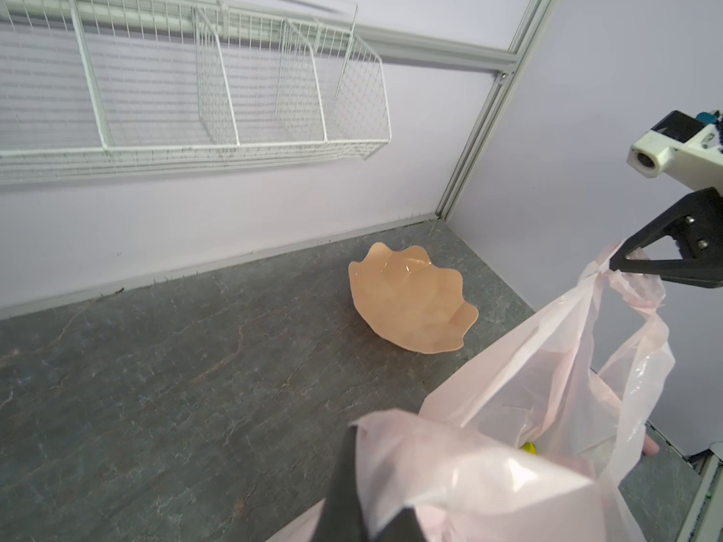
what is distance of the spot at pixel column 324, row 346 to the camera 562 millimeters
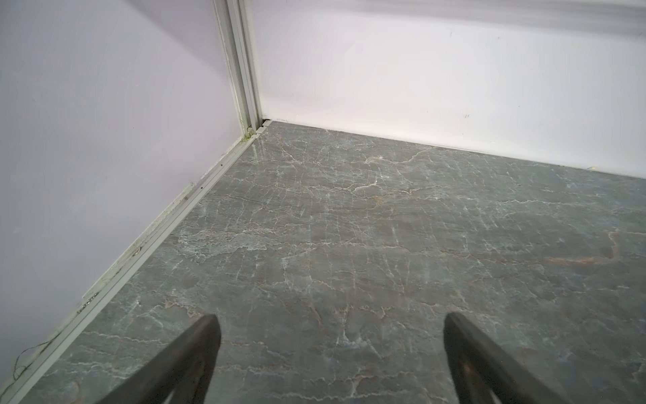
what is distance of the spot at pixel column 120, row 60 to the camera 239 millimeters
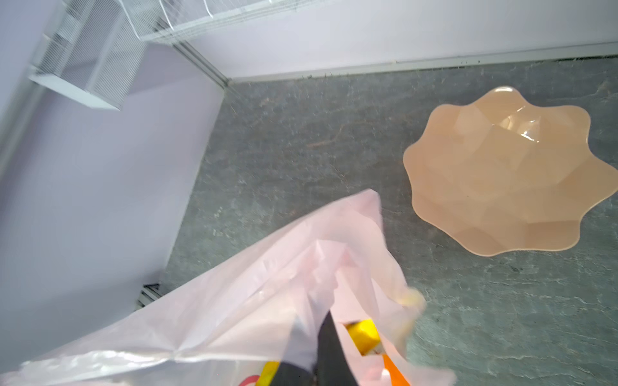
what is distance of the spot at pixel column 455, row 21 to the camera 391 millimeters
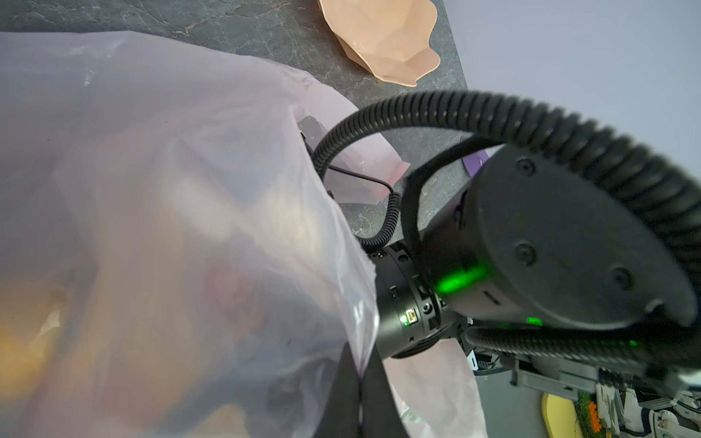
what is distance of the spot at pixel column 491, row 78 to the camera 583 millimeters
